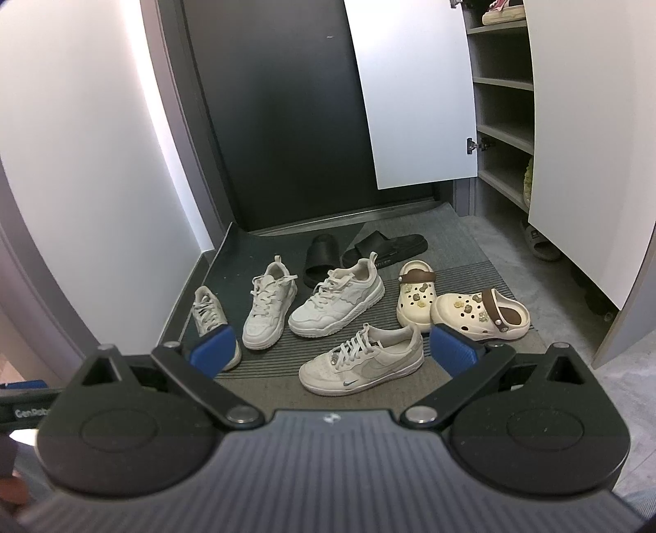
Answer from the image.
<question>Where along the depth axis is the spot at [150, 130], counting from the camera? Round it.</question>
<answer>86 centimetres.</answer>
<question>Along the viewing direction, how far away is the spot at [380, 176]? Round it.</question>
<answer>Estimated at 105 centimetres.</answer>
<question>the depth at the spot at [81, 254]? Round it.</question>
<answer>Depth: 52 centimetres.</answer>
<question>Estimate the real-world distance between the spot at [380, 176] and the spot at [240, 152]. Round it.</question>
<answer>That's roughly 58 centimetres.</answer>
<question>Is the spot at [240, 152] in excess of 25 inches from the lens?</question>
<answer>yes</answer>
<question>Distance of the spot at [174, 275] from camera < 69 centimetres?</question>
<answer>no</answer>
